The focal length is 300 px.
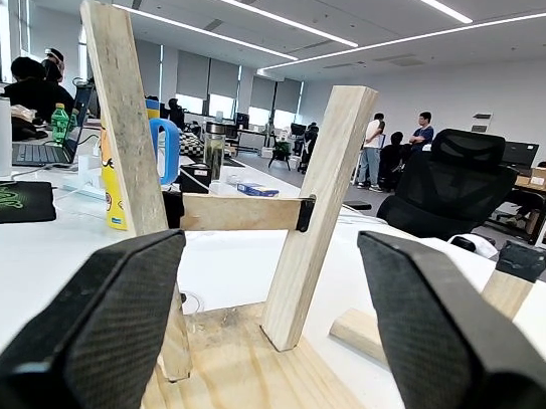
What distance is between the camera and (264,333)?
0.256 meters

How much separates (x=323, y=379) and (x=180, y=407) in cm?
10.1

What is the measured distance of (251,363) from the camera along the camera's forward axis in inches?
8.70

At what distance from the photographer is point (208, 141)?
94.7 centimetres

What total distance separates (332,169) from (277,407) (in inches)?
6.69

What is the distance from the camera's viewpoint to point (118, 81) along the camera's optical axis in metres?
0.151

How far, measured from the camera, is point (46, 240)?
1.376 feet

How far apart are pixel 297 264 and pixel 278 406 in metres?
0.098

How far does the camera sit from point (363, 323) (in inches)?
12.03

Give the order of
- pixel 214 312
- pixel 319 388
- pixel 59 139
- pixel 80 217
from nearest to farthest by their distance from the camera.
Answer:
pixel 319 388 → pixel 214 312 → pixel 80 217 → pixel 59 139

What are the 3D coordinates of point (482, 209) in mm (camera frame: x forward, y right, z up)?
(1422, 961, -25)

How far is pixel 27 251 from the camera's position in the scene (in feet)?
1.253

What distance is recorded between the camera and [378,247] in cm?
8.4

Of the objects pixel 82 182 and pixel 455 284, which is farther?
pixel 82 182

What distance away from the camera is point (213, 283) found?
379 millimetres

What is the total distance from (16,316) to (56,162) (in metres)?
0.746

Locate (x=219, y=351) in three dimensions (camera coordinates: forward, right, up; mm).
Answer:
(227, -41, -112)

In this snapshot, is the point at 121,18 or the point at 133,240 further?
the point at 121,18

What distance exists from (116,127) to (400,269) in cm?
14.6

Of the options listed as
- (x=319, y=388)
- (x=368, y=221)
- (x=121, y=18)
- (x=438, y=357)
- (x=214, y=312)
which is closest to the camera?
(x=438, y=357)

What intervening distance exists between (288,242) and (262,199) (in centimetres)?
5.2

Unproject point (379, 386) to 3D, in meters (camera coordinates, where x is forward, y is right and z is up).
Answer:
(0.255, 0.090, -0.155)

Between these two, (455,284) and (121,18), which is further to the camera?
(121,18)
